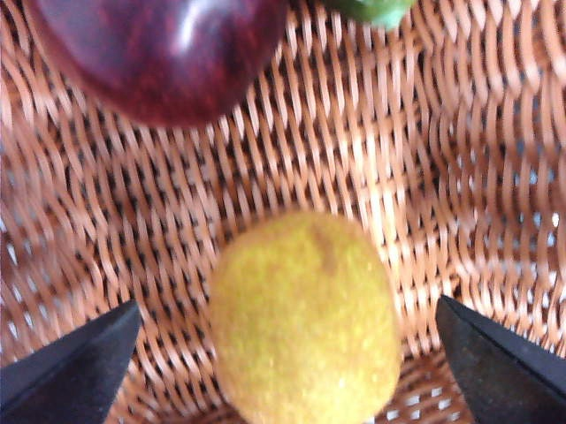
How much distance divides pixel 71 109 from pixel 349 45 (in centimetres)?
9.9

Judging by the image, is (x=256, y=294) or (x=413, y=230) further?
(x=413, y=230)

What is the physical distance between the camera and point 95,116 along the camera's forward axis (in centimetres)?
14.0

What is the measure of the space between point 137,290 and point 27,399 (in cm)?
7.4

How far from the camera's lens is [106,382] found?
105 millimetres

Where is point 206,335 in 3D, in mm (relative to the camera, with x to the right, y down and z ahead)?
(-33, 48, 158)

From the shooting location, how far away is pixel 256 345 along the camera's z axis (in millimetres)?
109

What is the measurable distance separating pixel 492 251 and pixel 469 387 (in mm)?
51

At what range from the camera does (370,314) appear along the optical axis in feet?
0.355

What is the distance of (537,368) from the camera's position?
0.265 feet

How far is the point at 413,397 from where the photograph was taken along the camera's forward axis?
15.2 cm

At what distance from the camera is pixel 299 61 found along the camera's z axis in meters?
0.141

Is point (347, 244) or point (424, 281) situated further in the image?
point (424, 281)

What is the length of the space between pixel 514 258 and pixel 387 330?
0.168 ft

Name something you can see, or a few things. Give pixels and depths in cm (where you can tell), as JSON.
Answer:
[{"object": "green fruit", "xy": [370, 9]}, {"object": "dark red-purple fruit", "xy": [159, 53], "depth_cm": 8.5}, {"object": "yellowish fruit", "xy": [304, 318], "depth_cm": 10.7}]

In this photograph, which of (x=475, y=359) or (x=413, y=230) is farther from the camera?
(x=413, y=230)

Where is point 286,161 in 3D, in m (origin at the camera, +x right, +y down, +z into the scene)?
(-0.001, -0.019, 0.146)

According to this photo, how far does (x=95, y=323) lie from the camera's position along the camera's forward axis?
105 millimetres
